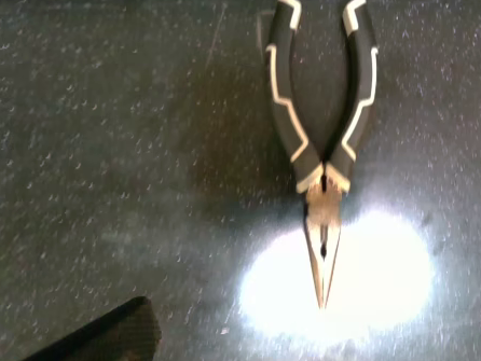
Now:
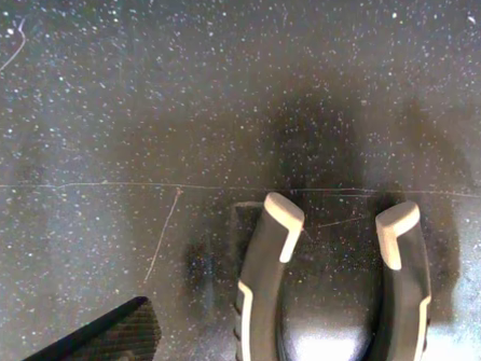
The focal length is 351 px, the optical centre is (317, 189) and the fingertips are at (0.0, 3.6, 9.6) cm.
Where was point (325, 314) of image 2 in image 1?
[317, 90]
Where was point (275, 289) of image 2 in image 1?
[288, 47]
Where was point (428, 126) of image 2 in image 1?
out of view
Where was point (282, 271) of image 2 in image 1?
[291, 35]
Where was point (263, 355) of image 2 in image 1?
[285, 85]
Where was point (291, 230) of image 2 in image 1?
[295, 7]
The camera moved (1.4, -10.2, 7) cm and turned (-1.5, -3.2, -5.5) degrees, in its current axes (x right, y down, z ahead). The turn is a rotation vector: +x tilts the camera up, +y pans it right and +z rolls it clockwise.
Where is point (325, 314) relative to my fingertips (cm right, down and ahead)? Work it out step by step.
In image 1: (317, 90)
Lens distortion: small
Corrected for the turn = (317, 90) rotated by (1.5, 3.2, 5.5) degrees = (347, 81)
Shift in y = 81 − 314 = -233 px
Pixels from centre = 81 − 189 = -108 px
Depth = (focal length × move down − pixels from centre × move ahead) / shift = (351 × (-10.2) − (-108) × 7) / (-233) = (-3580.2 − (-756)) / (-233) = -2824.2 / (-233) = 12.1 cm
Right of the camera = (x − centre x) × depth / focal length = (325 − 317) × 12.1 / 351 = 0.3 cm
Down from the camera = (y − centre y) × depth / focal length = (314 − 189) × 12.1 / 351 = 4.3 cm
From the fingertips = (right, down, depth) − fingertips = (0.3, 4.3, 12.1) − (0.0, 3.6, 9.6) = (0.3, 0.7, 2.5) cm
Between the fingers? no
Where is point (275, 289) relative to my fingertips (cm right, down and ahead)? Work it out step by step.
In image 1: (288, 47)
Lens distortion: small
Corrected for the turn = (288, 47) rotated by (1.5, 3.2, 5.5) degrees = (322, 35)
Shift in y = 35 − 289 = -254 px
Pixels from centre = 35 − 189 = -154 px
Depth = (focal length × move down − pixels from centre × move ahead) / shift = (351 × (-10.2) − (-154) × 7) / (-254) = (-3580.2 − (-1078)) / (-254) = -2502.2 / (-254) = 9.9 cm
Right of the camera = (x − centre x) × depth / focal length = (275 − 317) × 9.9 / 351 = -1.2 cm
Down from the camera = (y − centre y) × depth / focal length = (289 − 189) × 9.9 / 351 = 2.8 cm
From the fingertips = (right, down, depth) − fingertips = (-1.2, 2.8, 9.9) − (0.0, 3.6, 9.6) = (-1.2, -0.8, 0.3) cm
Between the fingers? yes
